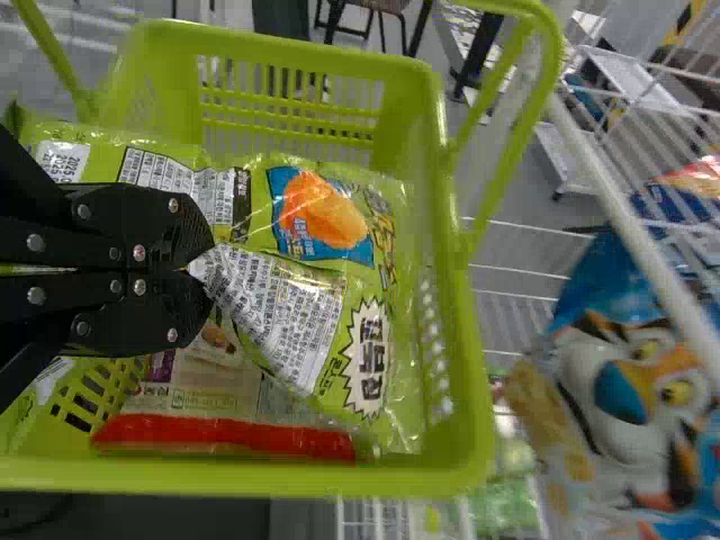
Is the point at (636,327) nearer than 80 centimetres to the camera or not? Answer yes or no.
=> yes
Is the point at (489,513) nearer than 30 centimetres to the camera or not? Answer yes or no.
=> no
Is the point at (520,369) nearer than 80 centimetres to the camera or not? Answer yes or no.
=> yes
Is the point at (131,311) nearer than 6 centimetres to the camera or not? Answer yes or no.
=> no
